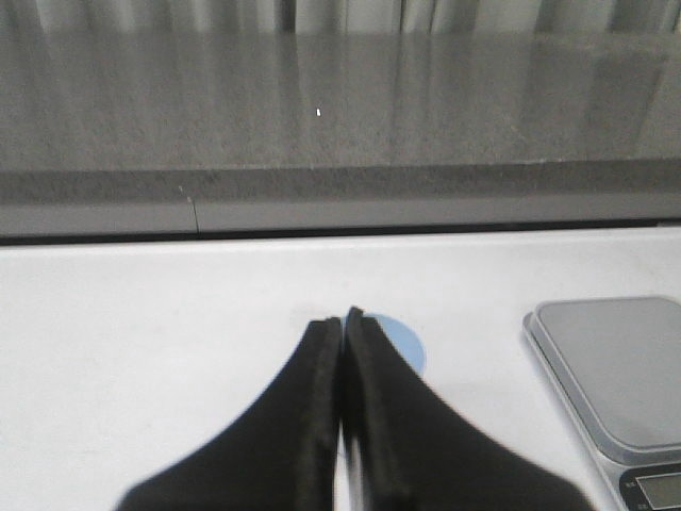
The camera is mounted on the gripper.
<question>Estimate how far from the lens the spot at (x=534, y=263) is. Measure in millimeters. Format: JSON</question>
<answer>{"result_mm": 564}</answer>
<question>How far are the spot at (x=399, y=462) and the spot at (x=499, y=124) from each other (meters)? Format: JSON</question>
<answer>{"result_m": 0.631}</answer>
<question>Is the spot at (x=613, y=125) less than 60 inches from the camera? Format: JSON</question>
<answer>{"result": true}</answer>
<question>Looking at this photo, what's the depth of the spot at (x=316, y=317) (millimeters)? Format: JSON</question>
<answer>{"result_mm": 485}</answer>
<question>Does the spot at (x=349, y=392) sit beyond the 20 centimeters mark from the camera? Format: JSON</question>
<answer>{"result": false}</answer>
